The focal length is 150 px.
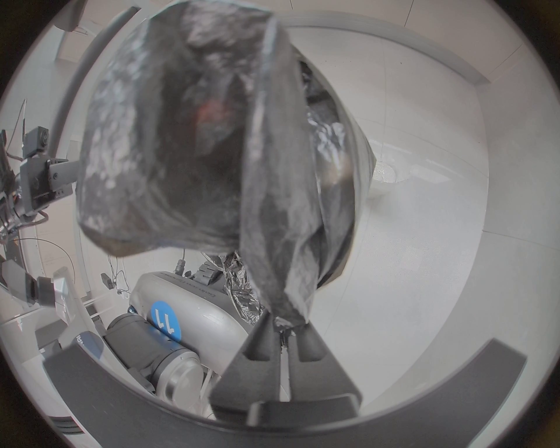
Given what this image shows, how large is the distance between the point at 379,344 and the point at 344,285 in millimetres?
301

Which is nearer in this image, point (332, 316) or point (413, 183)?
point (413, 183)

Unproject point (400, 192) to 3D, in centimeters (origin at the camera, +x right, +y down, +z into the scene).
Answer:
(32.3, -8.5, 33.6)

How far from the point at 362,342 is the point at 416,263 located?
1.028 feet

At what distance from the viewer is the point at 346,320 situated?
399 mm

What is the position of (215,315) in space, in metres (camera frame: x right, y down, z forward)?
(-0.117, 0.166, 0.239)

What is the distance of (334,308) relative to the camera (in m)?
0.403

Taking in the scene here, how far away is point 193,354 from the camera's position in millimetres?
204

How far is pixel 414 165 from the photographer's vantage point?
0.315 metres

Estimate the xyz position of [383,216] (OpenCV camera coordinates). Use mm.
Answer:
(277, -21, 354)

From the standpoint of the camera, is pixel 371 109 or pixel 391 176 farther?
pixel 371 109

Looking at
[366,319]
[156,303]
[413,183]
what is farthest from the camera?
[366,319]

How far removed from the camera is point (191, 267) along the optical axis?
0.514m

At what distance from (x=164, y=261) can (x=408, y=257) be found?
0.916 meters

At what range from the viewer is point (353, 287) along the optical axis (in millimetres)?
388

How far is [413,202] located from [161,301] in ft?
2.169

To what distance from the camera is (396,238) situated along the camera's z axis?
35.0cm

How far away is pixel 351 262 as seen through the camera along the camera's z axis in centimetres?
38.5

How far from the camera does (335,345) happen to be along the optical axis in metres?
0.411

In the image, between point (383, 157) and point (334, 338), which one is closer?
point (383, 157)

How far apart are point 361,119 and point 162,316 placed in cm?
68.9

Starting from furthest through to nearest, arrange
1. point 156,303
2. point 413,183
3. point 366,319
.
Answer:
point 366,319 > point 413,183 > point 156,303

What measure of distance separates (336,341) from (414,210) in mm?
470
